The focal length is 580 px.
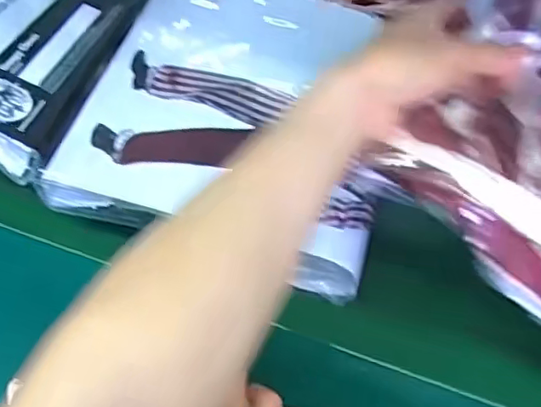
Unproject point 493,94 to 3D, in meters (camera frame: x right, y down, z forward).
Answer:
(0.146, -0.072, 0.387)

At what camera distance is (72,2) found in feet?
2.005

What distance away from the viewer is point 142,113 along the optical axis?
1.727 feet

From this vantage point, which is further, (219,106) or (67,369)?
(219,106)

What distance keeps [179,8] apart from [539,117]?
1.220ft

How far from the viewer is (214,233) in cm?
28.2

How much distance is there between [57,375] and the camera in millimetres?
222

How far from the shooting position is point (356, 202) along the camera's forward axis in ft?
1.625

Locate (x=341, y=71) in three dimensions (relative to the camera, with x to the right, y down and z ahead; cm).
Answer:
(4.4, -8.1, 35.9)

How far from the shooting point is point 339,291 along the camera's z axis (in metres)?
0.474

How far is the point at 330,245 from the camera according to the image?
498 millimetres

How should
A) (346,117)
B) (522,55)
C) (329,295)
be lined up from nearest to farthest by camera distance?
(346,117), (522,55), (329,295)

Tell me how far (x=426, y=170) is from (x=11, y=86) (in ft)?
1.243

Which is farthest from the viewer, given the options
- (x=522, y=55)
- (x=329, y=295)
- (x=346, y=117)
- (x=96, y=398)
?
(x=329, y=295)

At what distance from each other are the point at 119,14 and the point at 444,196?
43.5 centimetres

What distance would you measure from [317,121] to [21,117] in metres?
0.312

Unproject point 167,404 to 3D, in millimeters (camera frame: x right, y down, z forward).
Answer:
(-43, 84, 243)

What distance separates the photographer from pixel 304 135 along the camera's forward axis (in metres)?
0.319

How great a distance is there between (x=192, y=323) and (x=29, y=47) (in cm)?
41.4

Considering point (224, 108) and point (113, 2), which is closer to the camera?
point (224, 108)

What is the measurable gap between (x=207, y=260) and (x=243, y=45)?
0.353m

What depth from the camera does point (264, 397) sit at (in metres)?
0.374

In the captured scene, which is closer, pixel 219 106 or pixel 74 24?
pixel 219 106
